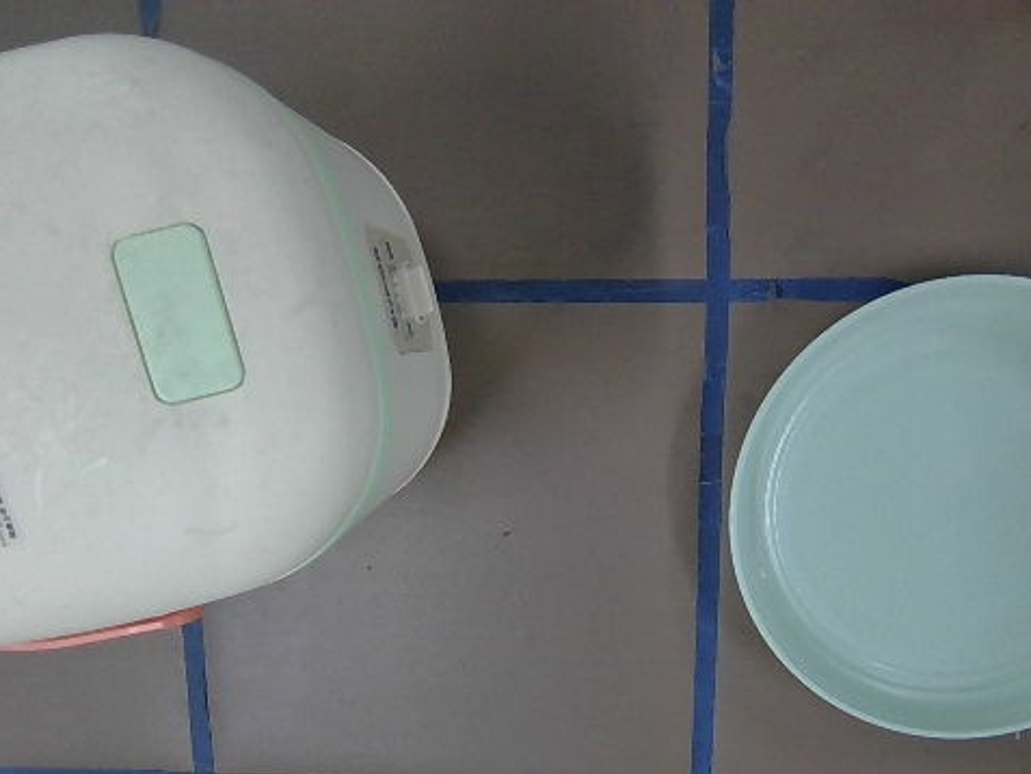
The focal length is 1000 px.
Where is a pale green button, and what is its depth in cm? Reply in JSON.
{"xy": [167, 275], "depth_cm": 26.5}
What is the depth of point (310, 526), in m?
0.291
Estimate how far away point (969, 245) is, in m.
0.427
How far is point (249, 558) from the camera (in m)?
0.288
